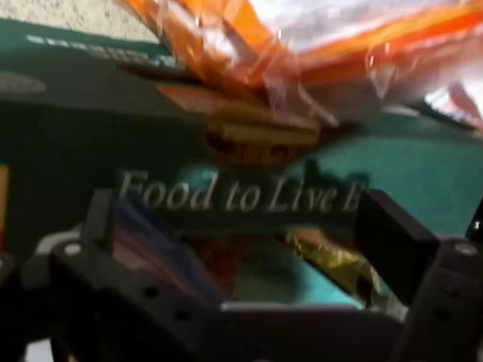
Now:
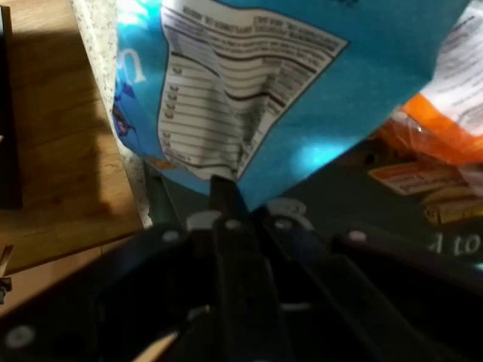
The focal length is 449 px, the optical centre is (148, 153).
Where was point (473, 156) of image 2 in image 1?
[282, 76]
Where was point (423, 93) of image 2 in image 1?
out of view
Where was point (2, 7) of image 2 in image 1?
out of view
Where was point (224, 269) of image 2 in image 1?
on the gripper
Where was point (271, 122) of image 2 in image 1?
moved
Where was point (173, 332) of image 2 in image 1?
on the gripper
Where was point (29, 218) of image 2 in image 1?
out of view
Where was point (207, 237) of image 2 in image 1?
on the gripper
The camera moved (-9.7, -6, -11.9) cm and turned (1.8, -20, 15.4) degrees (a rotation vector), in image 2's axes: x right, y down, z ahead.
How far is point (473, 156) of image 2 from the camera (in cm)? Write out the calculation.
Same point in image 1: (282, 76)
Lens distortion: small
With the camera's turn undone = (282, 76) rotated by (-1.8, 20, -15.4) degrees = (447, 16)
Shift in y = 16 - 156 = -140 px
Pixels from centre = 16 - 153 = -137 px
Depth = (focal length * move down - pixels from centre * move ahead) / shift = (449 * (-6) - (-137) * (-11.9)) / (-140) = (-2694 - 1630.3) / (-140) = -4324.3 / (-140) = 30.9 cm
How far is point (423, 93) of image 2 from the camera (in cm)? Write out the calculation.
Same point in image 1: out of view, so can't triangulate
Depth by eye ~ 35.3 cm
